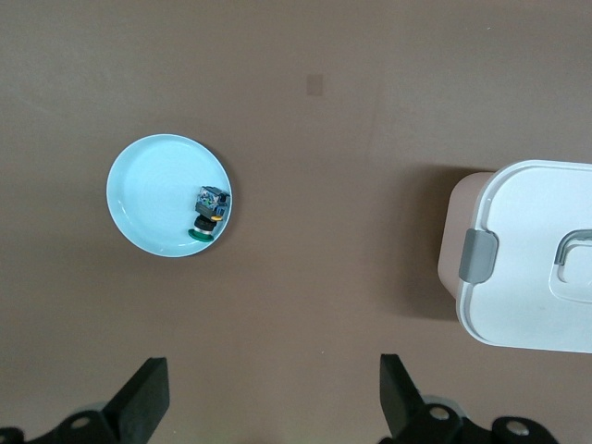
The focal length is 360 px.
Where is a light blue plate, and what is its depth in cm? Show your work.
Pixel: (157, 176)
Endpoints: (142, 249), (195, 142)
Size in the image = √((195 − 142)² + (249 − 142)²) = 119 px
True size ≈ 18.4 cm
Depth = focal length × true size / size in the image = 360 × 18.4 / 119 = 55.7 cm
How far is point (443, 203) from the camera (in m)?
0.56
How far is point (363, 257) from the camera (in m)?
0.58
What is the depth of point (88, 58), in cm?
50.3
